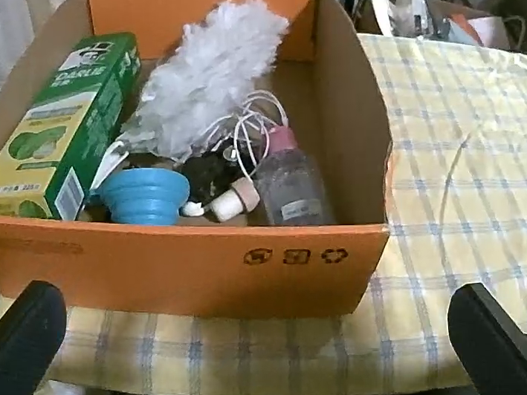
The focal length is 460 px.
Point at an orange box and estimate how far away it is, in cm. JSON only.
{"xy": [178, 272], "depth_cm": 23.2}
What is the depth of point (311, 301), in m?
0.256
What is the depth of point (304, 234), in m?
0.210
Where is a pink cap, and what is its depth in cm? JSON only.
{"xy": [281, 139], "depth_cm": 35.0}
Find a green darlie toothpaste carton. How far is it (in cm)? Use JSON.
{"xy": [67, 131], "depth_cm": 28.9}
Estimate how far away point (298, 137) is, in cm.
39.2
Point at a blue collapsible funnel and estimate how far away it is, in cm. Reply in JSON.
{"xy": [145, 198], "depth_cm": 27.7}
